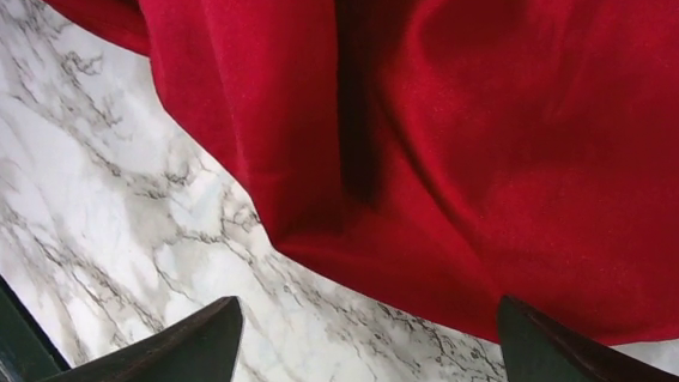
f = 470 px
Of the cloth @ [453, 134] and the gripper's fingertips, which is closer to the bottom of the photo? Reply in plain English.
The gripper's fingertips are closer to the bottom edge than the cloth @ [453, 134].
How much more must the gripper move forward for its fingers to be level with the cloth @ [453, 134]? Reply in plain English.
2.1 inches more.
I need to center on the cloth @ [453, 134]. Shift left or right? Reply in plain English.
Looks like right.
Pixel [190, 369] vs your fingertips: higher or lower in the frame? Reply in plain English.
In the frame, pixel [190, 369] appears lower than the fingertips.
